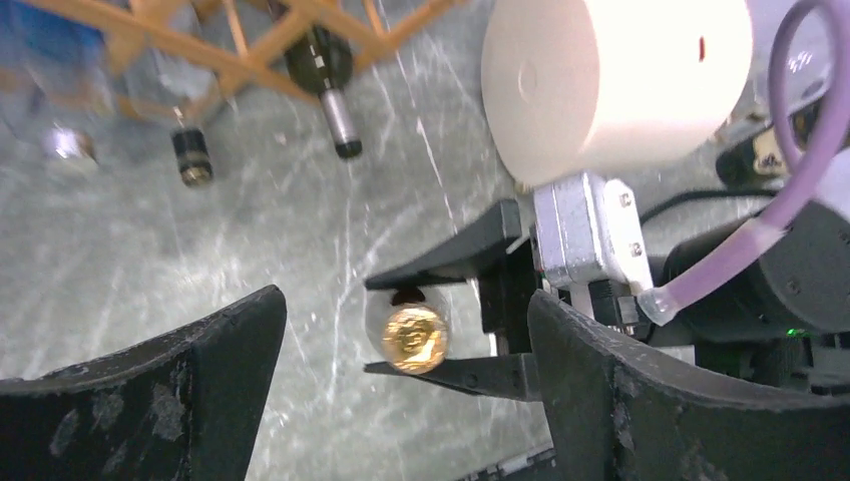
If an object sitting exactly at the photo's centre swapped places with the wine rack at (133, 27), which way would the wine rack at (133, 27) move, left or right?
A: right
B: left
A
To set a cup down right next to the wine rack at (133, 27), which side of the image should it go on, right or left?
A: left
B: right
A
